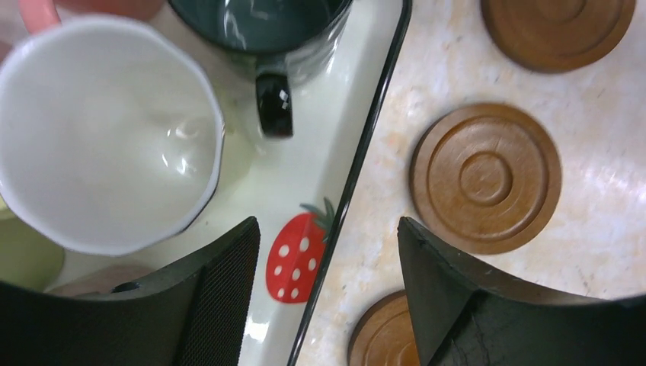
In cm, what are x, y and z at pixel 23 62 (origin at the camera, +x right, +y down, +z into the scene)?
(-10.8, -4.2, 11.5)

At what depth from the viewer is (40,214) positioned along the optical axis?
119mm

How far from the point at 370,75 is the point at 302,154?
0.246 ft

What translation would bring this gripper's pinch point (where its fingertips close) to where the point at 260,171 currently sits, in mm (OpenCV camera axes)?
(-48, -27, 84)

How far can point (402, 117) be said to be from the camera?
0.239 meters

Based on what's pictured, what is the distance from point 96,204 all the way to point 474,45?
0.252 metres

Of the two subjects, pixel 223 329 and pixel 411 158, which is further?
pixel 411 158

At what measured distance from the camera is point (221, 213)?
23.3cm

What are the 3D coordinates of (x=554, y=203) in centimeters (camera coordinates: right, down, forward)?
(16.6, 1.5, 23.8)

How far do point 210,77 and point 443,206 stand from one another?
0.613 ft

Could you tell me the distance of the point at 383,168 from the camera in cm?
24.0

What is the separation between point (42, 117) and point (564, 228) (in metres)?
0.323

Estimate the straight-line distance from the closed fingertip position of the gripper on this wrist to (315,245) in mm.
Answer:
87

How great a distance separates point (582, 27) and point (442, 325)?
0.846 ft

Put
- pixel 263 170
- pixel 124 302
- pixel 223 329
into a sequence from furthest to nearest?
1. pixel 263 170
2. pixel 223 329
3. pixel 124 302

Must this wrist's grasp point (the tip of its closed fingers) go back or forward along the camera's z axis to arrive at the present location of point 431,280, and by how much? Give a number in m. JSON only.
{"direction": "back", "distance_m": 0.049}

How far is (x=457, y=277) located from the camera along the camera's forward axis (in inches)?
3.24

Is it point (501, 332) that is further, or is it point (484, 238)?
point (484, 238)

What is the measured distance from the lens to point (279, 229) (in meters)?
0.236

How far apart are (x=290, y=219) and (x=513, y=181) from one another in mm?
164

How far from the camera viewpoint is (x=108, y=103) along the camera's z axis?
0.133 metres

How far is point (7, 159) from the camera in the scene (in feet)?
0.384

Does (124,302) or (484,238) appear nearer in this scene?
(124,302)

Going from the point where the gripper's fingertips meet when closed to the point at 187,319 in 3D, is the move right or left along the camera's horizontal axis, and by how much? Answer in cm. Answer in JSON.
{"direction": "left", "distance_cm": 3.1}

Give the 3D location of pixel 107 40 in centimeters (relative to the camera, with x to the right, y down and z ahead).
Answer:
(-7.9, -5.1, 11.6)

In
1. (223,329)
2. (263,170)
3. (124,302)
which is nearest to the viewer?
(124,302)

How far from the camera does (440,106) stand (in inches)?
9.45
